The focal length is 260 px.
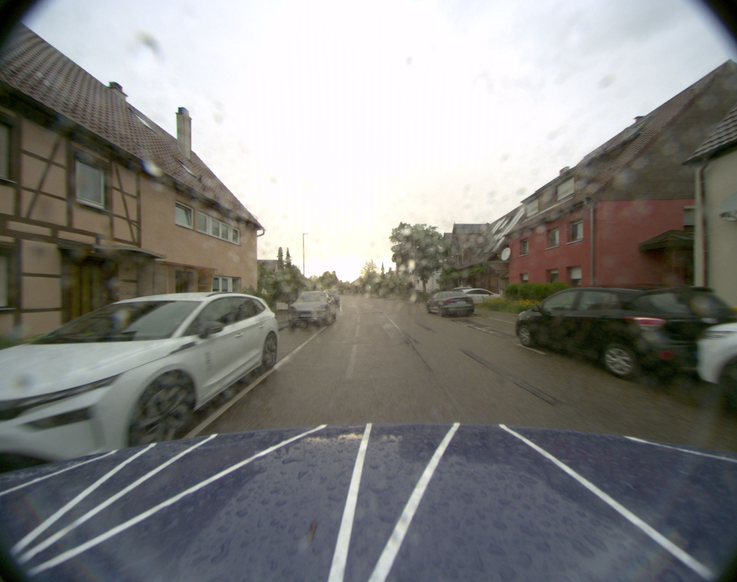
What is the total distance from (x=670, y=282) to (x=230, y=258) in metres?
21.0

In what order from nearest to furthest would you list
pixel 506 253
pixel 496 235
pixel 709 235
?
pixel 709 235 → pixel 506 253 → pixel 496 235

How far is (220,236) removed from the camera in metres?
12.9

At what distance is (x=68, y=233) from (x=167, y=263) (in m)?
3.10

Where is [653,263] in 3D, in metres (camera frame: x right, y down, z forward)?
(12.78, -1.35, 11.68)

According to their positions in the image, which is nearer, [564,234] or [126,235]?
[126,235]

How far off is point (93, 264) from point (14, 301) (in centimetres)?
182

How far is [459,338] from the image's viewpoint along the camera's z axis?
8.85 metres

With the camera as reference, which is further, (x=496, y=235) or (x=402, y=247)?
(x=402, y=247)

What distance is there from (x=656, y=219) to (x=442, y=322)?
1054 centimetres

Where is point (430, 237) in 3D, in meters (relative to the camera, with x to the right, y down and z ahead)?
(7.39, -6.94, 31.83)

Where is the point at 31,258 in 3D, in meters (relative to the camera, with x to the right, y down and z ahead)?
(-7.77, -0.81, 5.95)

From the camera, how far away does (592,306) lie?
4.76 metres

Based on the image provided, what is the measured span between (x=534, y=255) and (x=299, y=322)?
15221 mm

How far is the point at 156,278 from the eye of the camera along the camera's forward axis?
920 centimetres

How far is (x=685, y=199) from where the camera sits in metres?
11.6

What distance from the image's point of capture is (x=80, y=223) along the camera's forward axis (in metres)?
6.88

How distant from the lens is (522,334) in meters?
6.45

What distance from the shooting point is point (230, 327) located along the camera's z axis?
13.7 ft

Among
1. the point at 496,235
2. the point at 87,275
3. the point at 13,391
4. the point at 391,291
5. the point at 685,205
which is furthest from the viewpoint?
the point at 391,291

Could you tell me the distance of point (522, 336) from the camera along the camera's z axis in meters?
6.56

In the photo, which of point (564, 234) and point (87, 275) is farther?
point (564, 234)

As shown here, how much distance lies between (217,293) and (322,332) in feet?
19.8
